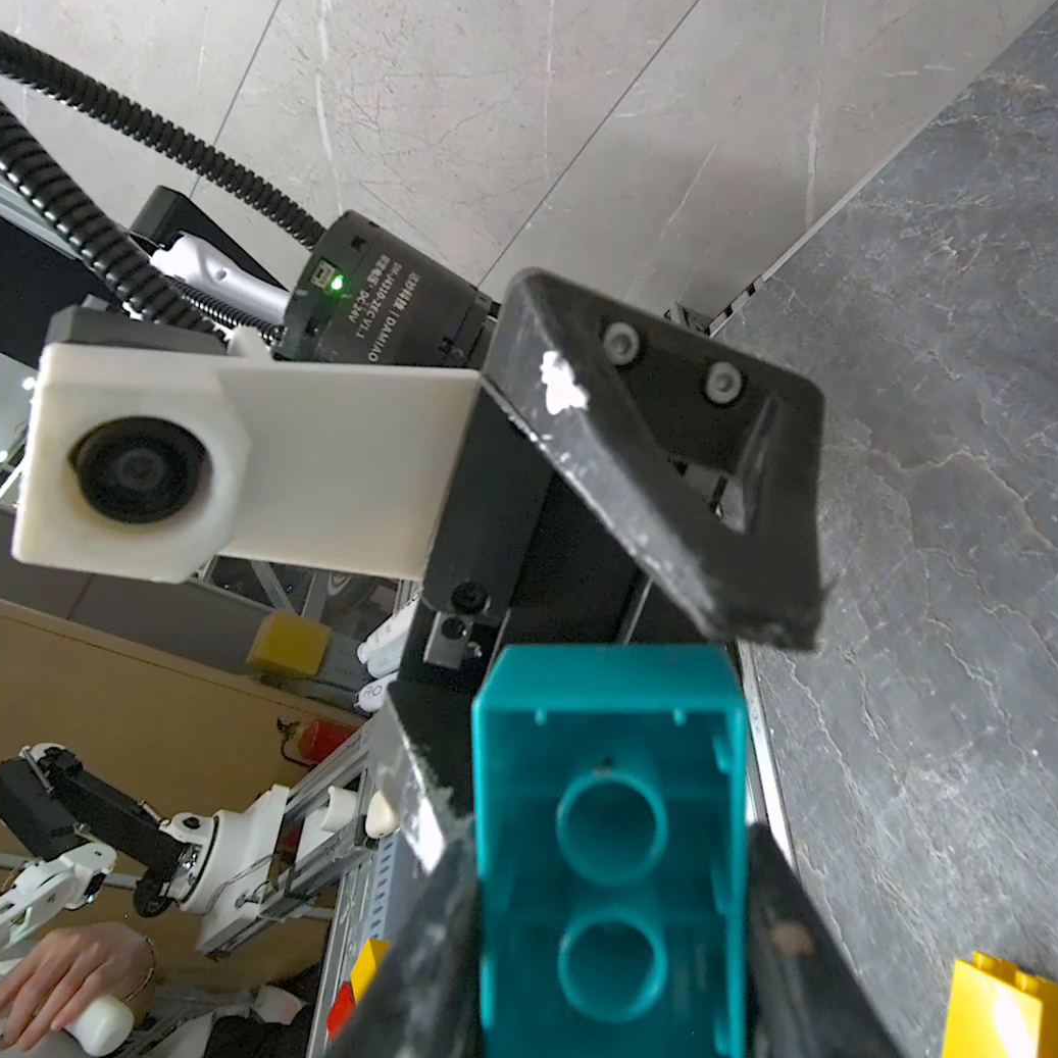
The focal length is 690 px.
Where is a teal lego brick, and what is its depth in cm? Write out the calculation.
Position in the image: (610, 732)
Opposite edges: (479, 860), (744, 860)
Size in pixels = 744 - 479 = 265 px
Actual size ≈ 2.9 cm
Distance from the camera = focal length × actual size / size in pixels = 690 × 2.9 / 265 = 7.6 cm
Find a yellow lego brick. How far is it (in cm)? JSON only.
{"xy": [1011, 1020], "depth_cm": 24.5}
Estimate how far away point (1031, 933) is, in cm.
27.6
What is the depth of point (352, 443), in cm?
13.9
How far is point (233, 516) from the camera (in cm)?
13.3
